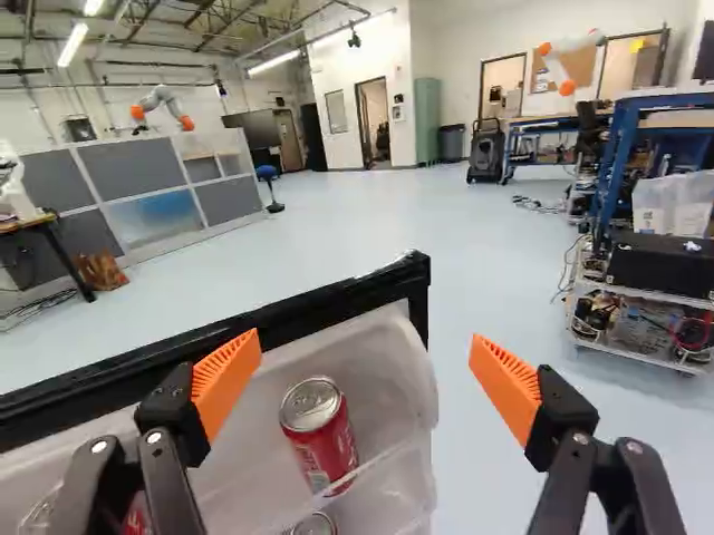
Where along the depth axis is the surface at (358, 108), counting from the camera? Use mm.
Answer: 7309
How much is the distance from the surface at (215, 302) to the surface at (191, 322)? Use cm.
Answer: 24.2
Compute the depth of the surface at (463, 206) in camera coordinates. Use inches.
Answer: 133.2
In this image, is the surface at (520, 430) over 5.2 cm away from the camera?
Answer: Yes.
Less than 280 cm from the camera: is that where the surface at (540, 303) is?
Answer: Yes.
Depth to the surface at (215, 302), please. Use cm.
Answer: 195.9
